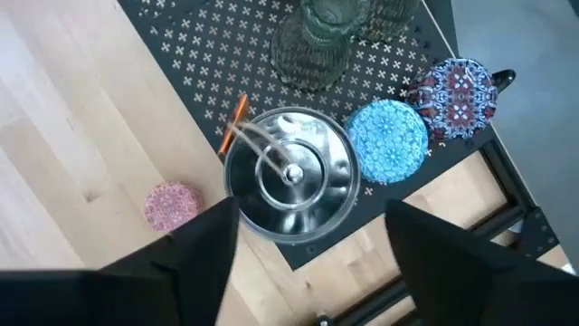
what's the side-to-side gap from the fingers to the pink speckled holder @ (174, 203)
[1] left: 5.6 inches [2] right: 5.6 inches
[1]
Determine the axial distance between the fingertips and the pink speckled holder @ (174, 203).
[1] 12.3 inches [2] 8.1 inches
[2]
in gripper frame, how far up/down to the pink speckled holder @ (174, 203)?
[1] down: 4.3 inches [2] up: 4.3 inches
[1]
